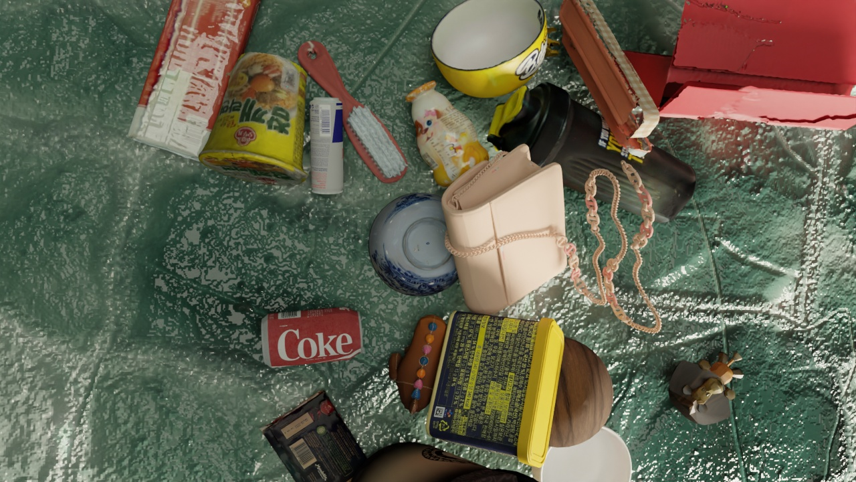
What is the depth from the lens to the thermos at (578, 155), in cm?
65.2
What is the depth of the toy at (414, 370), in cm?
61.5
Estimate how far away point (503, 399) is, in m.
0.571
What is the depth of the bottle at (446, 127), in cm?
63.6
